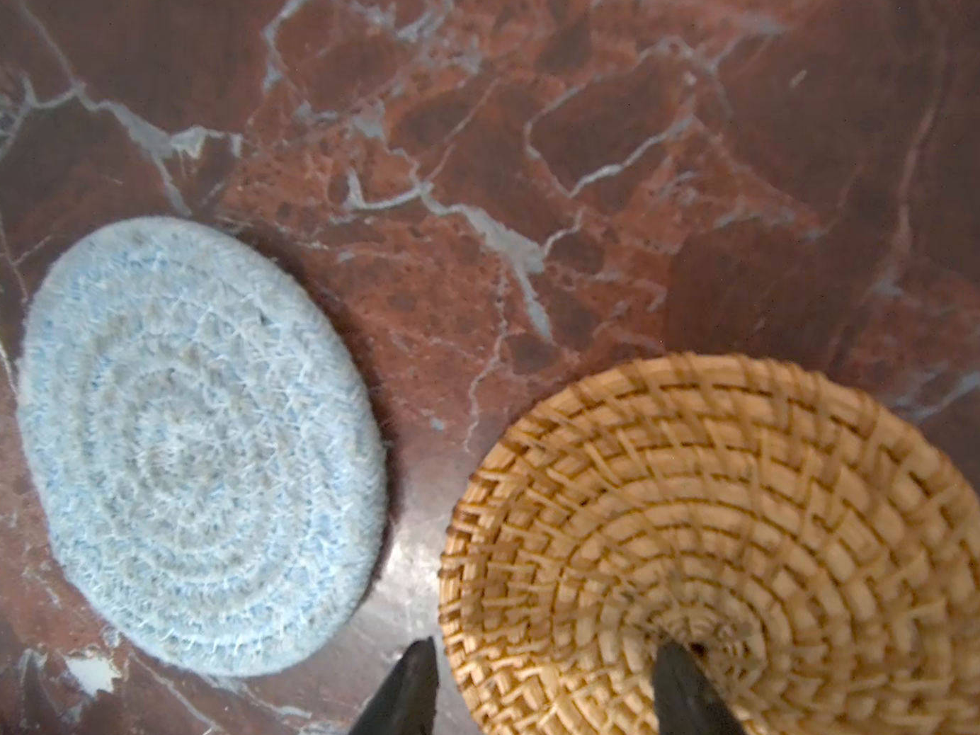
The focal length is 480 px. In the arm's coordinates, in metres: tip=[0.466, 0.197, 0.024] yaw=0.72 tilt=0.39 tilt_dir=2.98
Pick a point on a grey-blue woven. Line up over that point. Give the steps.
Grey-blue woven: pixel (199, 426)
Going straight down, the gripper lands at: (541, 638)
Offset right in the image ~ -0.081 m
Offset up in the image ~ 0.039 m
Image right, in the arm's axes = (cos(yaw), sin(yaw)) = (cos(0.72), sin(0.72)) = (0.752, 0.659)
Image up, in the arm's axes = (-sin(yaw), cos(yaw)) = (-0.659, 0.752)
Move = offset right * image right + offset up * image up = -0.081 * (0.752, 0.659) + 0.039 * (-0.659, 0.752) = (-0.087, -0.024) m
Goal = tip + move = (0.466, 0.197) + (-0.087, -0.024) = (0.379, 0.173) m
Length of the move = sqrt((-0.087)**2 + (-0.024)**2) = 0.090 m
Already lined up (within 0.02 m)? 0.090 >= 0.02, so no
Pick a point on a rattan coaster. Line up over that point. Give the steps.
Rattan coaster: pixel (714, 503)
Going straight down, the gripper lands at: (541, 638)
Offset right in the image ~ 0.033 m
Offset up in the image ~ 0.032 m
Image right, in the arm's axes = (cos(yaw), sin(yaw)) = (cos(0.72), sin(0.72)) = (0.752, 0.659)
Image up, in the arm's axes = (-sin(yaw), cos(yaw)) = (-0.659, 0.752)
Move = offset right * image right + offset up * image up = 0.033 * (0.752, 0.659) + 0.032 * (-0.659, 0.752) = (0.004, 0.046) m
Goal = tip + move = (0.466, 0.197) + (0.004, 0.046) = (0.470, 0.243) m
Length of the move = sqrt(0.004**2 + 0.046**2) = 0.046 m
Already lined up (within 0.02 m)? 0.046 >= 0.02, so no
